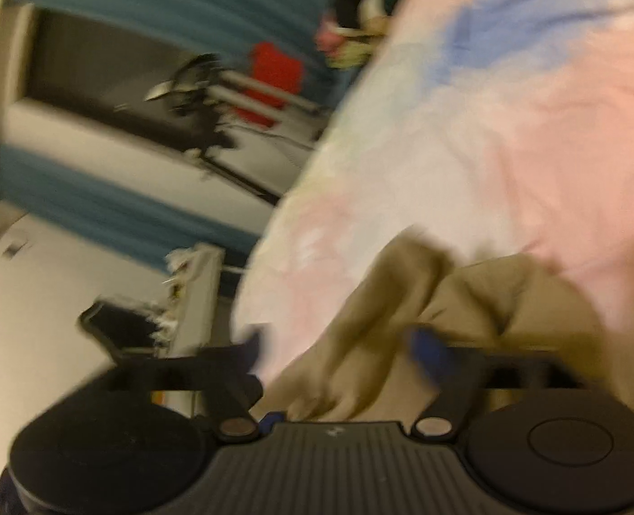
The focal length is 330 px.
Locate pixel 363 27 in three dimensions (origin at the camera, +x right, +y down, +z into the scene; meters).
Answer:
(0.148, -0.787, 0.946)

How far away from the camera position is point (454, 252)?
253mm

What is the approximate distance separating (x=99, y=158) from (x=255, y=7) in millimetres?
1260

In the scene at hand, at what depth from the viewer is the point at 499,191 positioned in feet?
0.740

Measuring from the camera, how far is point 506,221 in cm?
21.2

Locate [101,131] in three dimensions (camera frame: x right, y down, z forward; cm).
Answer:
(-126.4, -71.4, 155.8)

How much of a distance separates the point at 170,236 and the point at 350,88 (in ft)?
4.652

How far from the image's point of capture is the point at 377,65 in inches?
19.62

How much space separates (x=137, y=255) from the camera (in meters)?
2.029

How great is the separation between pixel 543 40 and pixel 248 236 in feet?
6.504

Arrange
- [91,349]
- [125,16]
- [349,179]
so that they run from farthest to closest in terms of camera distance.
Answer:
1. [91,349]
2. [125,16]
3. [349,179]

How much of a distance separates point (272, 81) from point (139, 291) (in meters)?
1.527

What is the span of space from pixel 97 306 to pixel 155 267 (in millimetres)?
548

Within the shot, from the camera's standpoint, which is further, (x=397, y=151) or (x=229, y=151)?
(x=229, y=151)

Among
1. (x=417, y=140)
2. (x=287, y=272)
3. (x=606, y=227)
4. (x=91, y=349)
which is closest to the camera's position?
(x=606, y=227)

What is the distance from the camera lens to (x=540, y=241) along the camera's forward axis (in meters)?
0.182

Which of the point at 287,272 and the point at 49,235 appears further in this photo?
the point at 49,235

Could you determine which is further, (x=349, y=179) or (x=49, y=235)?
(x=49, y=235)

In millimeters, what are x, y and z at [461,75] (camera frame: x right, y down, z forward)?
(154, -198, 300)

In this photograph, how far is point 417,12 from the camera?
412 millimetres

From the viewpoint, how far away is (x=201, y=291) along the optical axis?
1.680m

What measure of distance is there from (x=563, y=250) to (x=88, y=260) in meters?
2.329

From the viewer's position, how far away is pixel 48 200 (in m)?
1.643
